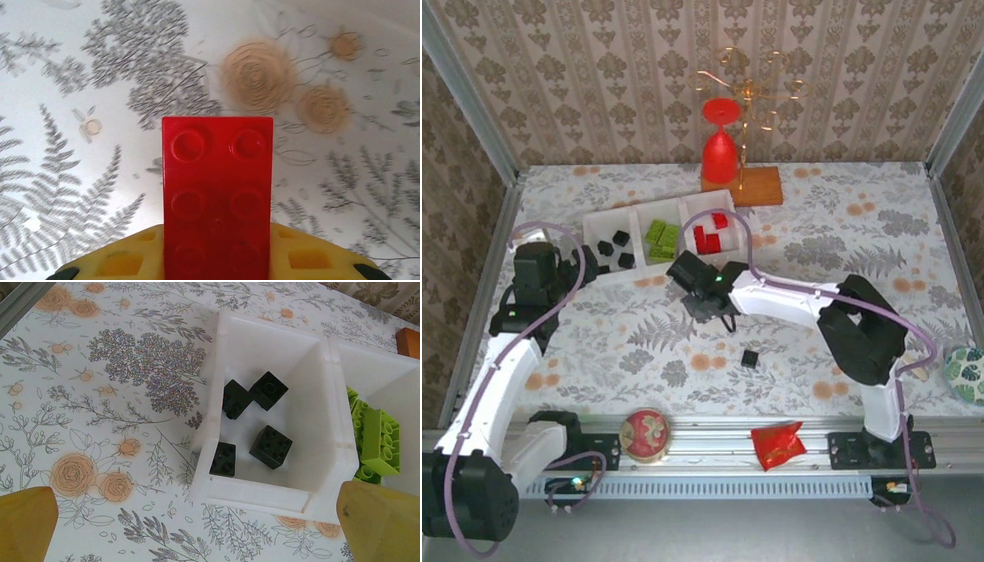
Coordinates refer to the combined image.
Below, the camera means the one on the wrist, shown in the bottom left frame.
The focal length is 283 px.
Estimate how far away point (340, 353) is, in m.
0.305
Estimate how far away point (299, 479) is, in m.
0.278
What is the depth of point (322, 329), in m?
0.424
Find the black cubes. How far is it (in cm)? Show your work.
Pixel: (270, 445)
Endpoints: (256, 438), (286, 457)
Apparent size = √((286 − 256)² + (457 − 438)²) = 36 px
True size ≈ 3.5 cm
Depth = focal length × true size ÷ apparent size = 283 × 3.5 ÷ 36 = 27.5 cm
